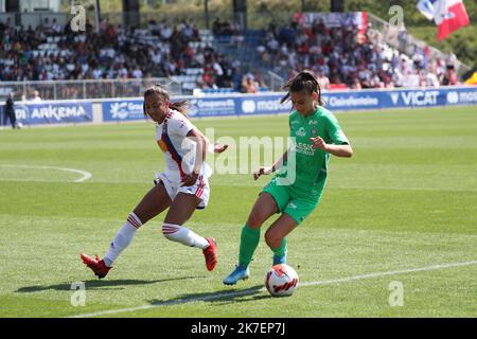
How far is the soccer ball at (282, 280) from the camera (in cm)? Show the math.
Edges: (265, 280), (299, 280)
True size ≈ 29.9 cm
Size in the image = 299 - 265 = 34 px
Focal length ≈ 1030 px
Depth = focal length × true size / size in the image = 1030 × 29.9 / 34 = 905.8 cm
